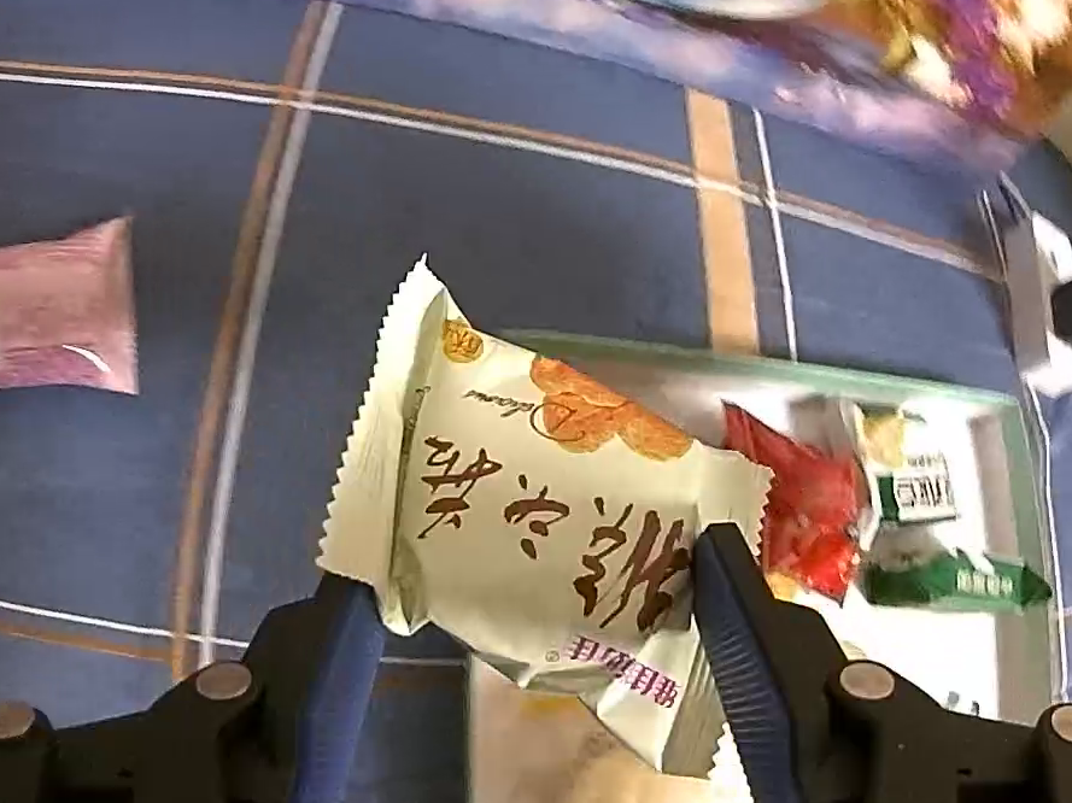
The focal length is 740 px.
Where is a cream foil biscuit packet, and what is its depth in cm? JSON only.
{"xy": [509, 500], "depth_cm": 11.3}
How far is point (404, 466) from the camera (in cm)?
11.1
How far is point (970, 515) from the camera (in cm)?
34.2
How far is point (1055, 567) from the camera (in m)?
0.353
